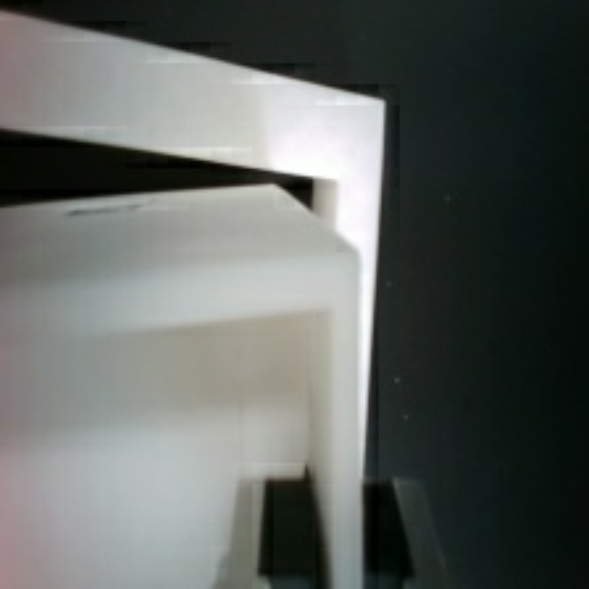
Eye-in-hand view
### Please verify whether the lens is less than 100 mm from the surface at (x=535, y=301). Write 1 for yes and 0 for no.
0

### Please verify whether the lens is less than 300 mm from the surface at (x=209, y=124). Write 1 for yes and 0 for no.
1

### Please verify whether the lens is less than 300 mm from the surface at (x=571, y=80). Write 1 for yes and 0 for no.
1

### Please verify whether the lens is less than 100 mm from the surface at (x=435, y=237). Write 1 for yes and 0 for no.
0

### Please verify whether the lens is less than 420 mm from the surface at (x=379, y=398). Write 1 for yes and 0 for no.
1

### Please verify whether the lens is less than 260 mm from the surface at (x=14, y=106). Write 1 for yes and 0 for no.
1

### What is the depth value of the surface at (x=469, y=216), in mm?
approximately 225 mm

